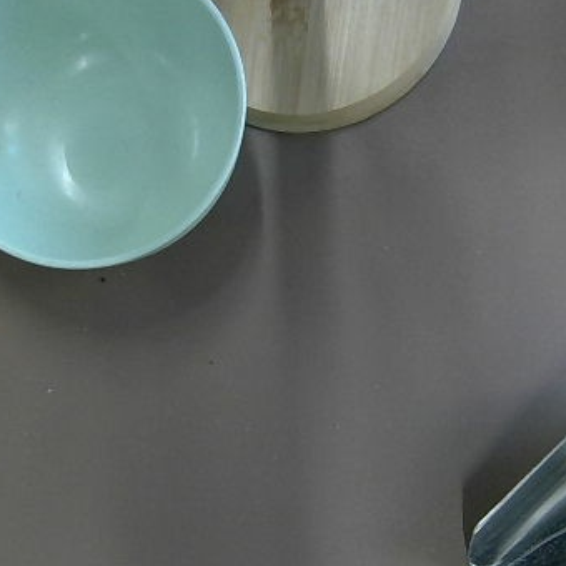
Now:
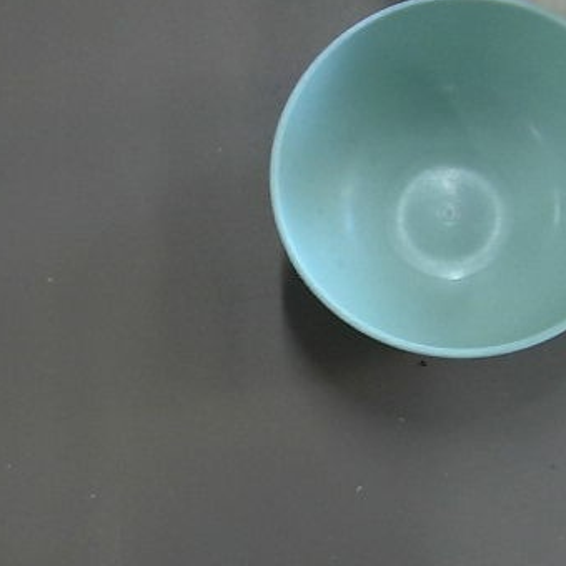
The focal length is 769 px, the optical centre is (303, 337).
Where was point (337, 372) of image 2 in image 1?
[29, 291]
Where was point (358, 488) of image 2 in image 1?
[50, 391]
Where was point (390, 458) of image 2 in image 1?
[77, 364]
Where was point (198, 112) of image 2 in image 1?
out of view
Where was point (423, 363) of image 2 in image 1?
[101, 280]
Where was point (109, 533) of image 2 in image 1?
out of view
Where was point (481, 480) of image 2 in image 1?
[154, 378]
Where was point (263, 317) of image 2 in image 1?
out of view
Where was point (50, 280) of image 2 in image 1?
out of view
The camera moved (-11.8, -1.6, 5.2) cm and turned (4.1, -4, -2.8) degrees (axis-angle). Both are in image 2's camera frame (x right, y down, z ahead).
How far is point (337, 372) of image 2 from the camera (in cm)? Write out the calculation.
Match in image 1: (29, 291)
Lens distortion: small
Corrected for the turn = (29, 291) rotated by (-4.1, 4, 2.8) degrees = (90, 335)
Shift in x = 90 - 337 = -247 px
Pixels from centre = 90 - 303 = -213 px
Depth = (focal length × move right - pixels from centre × move ahead) / shift = (769 × (-11.8) - (-213) × 5.2) / (-247) = (-9074.2 - (-1107.6)) / (-247) = -7966.6 / (-247) = 32.3 cm
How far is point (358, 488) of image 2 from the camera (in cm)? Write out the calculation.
Match in image 1: (50, 391)
Lens distortion: small
Corrected for the turn = (50, 391) rotated by (-4.1, 4, 2.8) degrees = (103, 434)
Shift in x = 103 - 358 = -255 px
Pixels from centre = 103 - 303 = -200 px
Depth = (focal length × move right - pixels from centre × move ahead) / shift = (769 × (-11.8) - (-200) × 5.2) / (-255) = (-9074.2 - (-1040)) / (-255) = -8034.2 / (-255) = 31.5 cm
